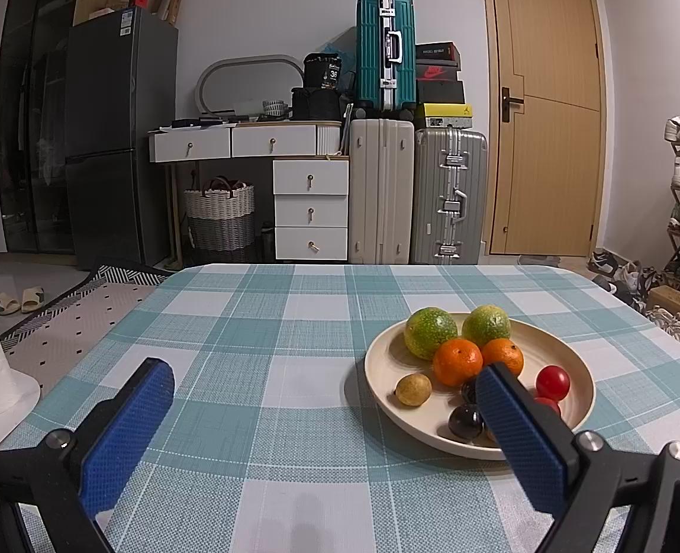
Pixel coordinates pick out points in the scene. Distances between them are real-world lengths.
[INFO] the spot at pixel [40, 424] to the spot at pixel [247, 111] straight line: 222.4 centimetres
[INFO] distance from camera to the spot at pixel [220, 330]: 38.7 centimetres
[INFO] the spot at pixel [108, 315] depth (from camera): 138.3 centimetres
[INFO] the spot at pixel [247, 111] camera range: 206.9 centimetres
